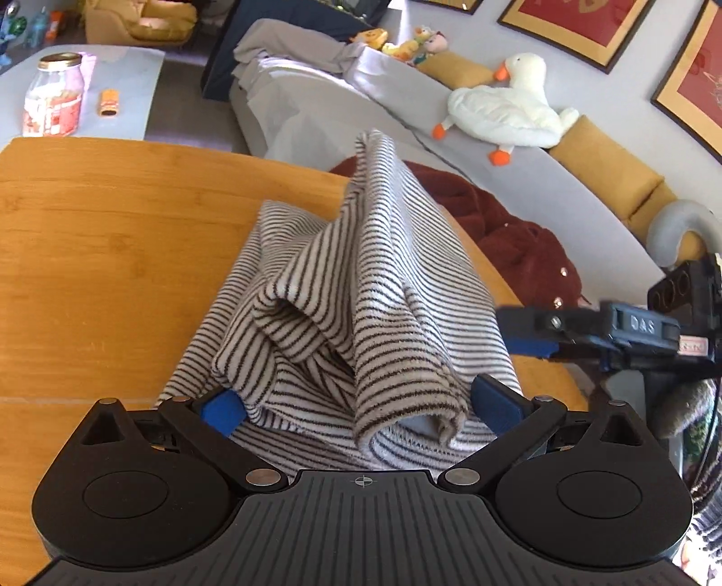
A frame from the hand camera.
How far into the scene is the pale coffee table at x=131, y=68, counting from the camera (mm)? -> 675
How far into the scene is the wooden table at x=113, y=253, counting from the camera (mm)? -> 165
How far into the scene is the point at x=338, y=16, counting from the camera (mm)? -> 1675
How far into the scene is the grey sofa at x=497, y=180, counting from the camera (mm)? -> 1092
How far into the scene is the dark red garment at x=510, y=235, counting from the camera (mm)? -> 546
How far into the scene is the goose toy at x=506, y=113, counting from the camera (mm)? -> 1015
